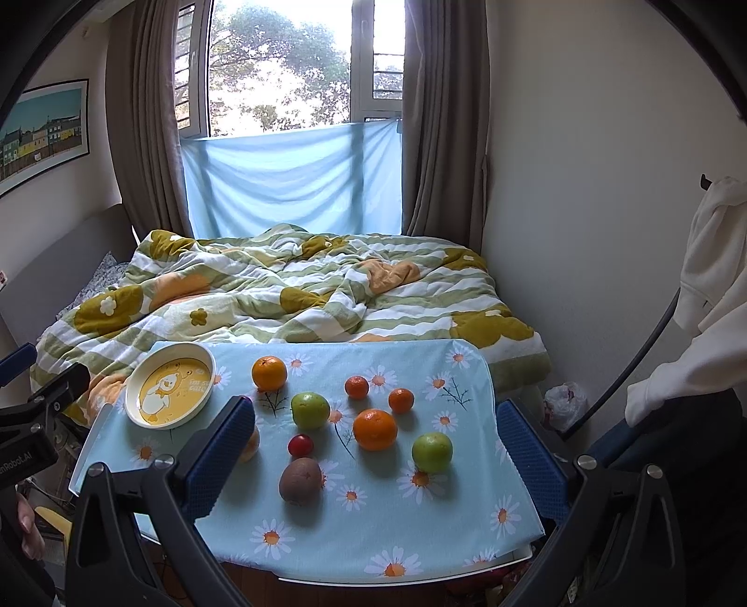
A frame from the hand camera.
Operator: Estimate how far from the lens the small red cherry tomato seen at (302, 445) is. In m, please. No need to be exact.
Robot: around 0.34 metres
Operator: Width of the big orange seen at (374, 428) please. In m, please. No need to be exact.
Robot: around 0.06 metres
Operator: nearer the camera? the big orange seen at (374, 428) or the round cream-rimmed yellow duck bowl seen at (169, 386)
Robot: the big orange
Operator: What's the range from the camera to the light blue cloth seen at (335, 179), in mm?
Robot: around 1478 millimetres
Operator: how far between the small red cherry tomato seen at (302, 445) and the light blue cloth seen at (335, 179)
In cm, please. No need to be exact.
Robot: around 149 centimetres
